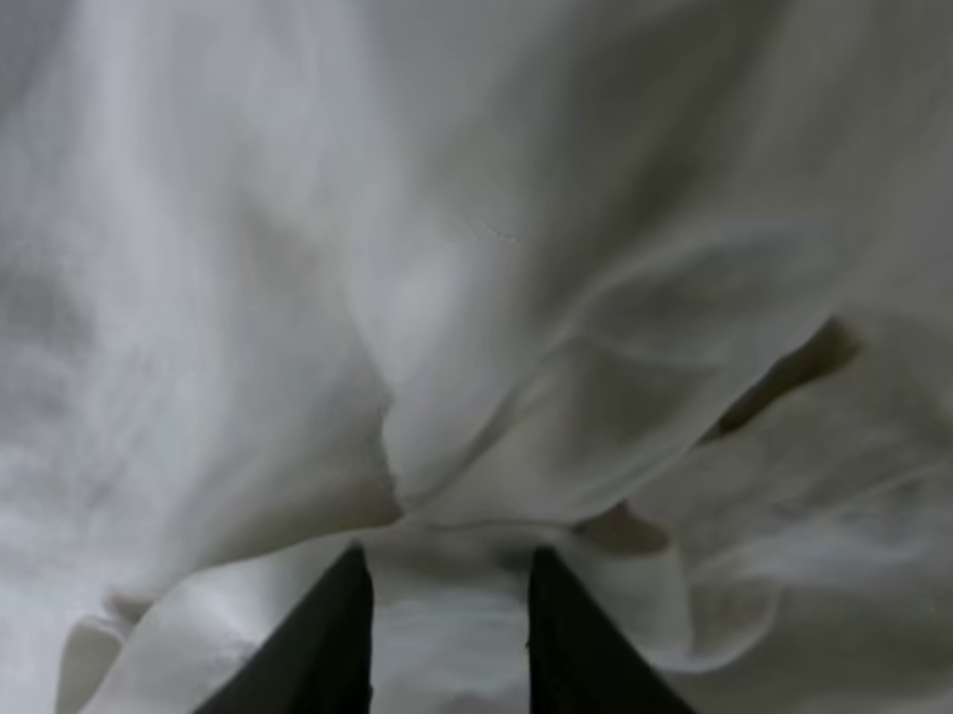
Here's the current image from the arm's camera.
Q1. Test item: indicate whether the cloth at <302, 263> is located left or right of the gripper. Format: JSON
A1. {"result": "left"}

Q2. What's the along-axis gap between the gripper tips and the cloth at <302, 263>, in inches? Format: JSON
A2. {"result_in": 0.4}

